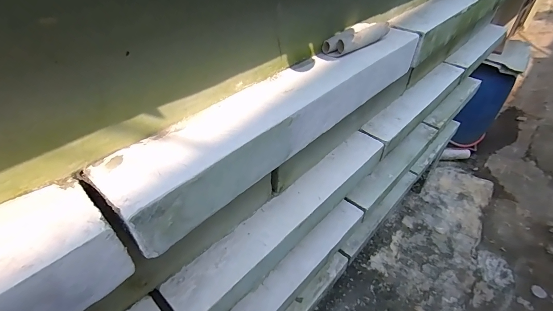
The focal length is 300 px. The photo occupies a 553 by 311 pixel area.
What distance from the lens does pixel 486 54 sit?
1.25m

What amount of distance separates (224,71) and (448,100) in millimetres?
1319

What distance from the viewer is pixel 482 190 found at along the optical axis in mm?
1999

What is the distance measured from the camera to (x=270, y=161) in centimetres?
38.7

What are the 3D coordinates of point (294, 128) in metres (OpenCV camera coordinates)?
(0.023, -0.035, 0.391)

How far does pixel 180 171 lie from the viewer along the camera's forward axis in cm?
29.3

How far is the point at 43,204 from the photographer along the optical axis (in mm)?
264

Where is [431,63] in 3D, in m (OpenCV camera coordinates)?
(0.533, -0.315, 1.015)

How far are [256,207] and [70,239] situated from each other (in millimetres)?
389

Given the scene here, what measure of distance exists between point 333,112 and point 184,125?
0.748 feet

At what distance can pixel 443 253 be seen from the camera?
1728mm

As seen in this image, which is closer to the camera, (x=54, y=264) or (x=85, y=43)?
(x=54, y=264)

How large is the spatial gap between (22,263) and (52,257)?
0.02 meters

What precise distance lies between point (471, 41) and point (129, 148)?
56.71 inches

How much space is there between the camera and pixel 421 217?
75.42 inches

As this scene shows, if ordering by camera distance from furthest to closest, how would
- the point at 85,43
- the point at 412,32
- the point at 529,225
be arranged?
the point at 529,225, the point at 412,32, the point at 85,43

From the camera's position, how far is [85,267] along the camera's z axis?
0.812 ft

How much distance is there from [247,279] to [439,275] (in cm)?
152.8

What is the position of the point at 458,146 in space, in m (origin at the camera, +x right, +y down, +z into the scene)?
(1.363, -0.065, 2.208)

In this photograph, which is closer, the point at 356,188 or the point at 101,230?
the point at 101,230

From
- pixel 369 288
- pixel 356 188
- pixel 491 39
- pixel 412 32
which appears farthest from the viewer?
pixel 369 288

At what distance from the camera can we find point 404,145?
117.3 centimetres

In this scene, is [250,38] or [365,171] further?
[365,171]
